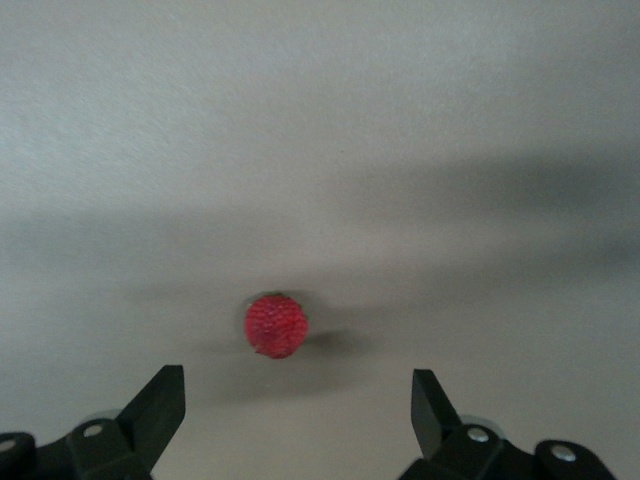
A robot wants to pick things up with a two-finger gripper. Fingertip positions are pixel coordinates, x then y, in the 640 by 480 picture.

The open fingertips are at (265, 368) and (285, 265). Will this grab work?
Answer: Yes

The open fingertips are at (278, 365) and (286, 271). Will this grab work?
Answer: Yes

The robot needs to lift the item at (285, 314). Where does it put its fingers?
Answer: [[224, 308], [325, 329]]

